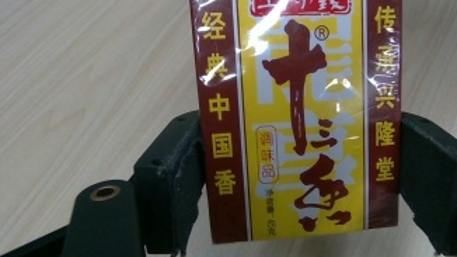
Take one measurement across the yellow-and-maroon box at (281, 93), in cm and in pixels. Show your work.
Physical size ≈ 5.3 cm
Edge pixels: (199, 93), (400, 93)
Size in pixels = 400 − 199 = 201 px
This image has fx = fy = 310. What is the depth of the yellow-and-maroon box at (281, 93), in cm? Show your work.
Distance = focal length × physical size ÷ size in pixels = 310 × 5.3 ÷ 201 = 8.2 cm
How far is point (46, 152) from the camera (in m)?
0.180
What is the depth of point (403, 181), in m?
0.086
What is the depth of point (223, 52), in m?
0.077
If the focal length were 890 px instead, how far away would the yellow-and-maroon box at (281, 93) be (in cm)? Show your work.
Distance = focal length × physical size ÷ size in pixels = 890 × 5.3 ÷ 201 = 23.5 cm
